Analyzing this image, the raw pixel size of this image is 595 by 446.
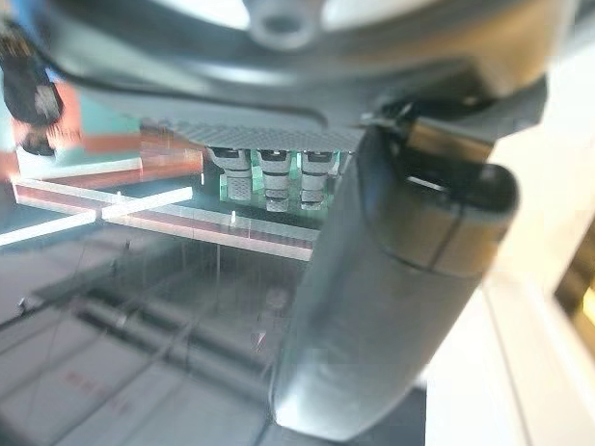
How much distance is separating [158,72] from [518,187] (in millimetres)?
85

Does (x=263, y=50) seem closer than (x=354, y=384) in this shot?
Yes

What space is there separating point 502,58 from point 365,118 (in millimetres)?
27

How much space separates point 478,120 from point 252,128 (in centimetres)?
5.4

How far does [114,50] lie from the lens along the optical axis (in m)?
0.062

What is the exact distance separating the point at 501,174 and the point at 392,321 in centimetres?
4.2

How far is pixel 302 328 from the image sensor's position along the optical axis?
8.7 centimetres

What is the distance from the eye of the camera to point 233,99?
0.068 meters

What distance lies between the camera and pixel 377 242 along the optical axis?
0.060 m

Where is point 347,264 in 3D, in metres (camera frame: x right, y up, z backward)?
(0.012, -0.010, -0.069)

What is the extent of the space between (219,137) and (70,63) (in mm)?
34

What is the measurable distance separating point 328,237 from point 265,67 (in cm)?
4.1

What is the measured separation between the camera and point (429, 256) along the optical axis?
2.29 inches

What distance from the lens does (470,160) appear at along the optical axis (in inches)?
2.35

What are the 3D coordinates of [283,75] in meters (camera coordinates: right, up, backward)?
(-0.003, 0.030, -0.062)

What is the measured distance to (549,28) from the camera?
0.182ft

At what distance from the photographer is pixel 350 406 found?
8.4 cm

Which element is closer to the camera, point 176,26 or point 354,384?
point 176,26

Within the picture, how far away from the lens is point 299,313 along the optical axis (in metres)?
0.091

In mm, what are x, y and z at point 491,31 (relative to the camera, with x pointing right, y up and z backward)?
(34, 34, -52)
